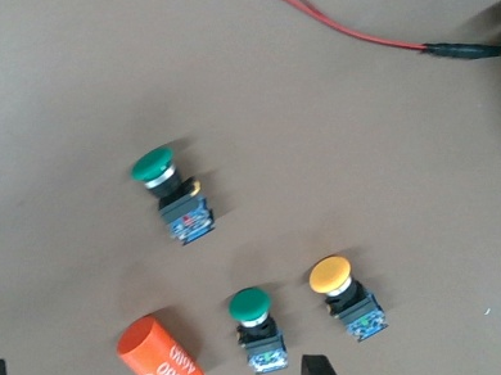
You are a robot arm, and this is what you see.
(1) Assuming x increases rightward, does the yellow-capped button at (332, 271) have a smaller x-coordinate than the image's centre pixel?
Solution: no
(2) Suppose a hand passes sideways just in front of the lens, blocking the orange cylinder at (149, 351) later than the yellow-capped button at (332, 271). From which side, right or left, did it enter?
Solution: right
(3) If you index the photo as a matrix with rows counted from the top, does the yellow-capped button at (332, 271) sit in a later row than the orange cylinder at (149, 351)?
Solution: no
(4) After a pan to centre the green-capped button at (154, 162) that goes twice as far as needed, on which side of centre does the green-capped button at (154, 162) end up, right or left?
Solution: right
